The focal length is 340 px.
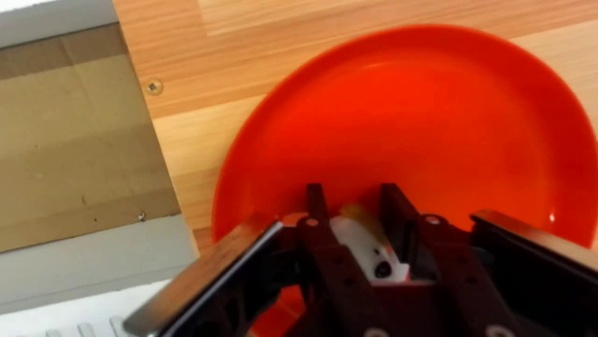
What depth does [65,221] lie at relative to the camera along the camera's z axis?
28.3cm

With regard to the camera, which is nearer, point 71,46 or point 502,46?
point 502,46

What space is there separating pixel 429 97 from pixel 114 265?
0.220 meters

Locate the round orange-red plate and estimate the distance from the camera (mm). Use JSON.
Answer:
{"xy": [420, 117], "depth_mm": 167}

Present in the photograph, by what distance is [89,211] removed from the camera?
282 millimetres

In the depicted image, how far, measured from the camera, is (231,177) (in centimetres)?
16.6

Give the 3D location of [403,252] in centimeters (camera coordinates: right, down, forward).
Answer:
(4.2, 3.3, 13.9)

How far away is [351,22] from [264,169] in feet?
0.268

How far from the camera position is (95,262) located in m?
0.240

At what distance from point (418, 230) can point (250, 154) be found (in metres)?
0.086

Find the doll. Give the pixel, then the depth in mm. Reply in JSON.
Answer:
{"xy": [361, 238], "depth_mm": 159}

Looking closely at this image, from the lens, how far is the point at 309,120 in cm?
16.6

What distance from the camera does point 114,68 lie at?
0.820 feet

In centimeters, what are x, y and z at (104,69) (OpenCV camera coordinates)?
(-14.2, -7.3, 25.0)

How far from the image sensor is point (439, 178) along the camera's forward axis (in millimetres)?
176

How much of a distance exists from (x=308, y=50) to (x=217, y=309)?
0.121 meters

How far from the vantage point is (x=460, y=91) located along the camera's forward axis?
16.5 cm

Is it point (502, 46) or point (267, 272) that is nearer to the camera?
point (267, 272)

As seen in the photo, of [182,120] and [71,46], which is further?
[71,46]
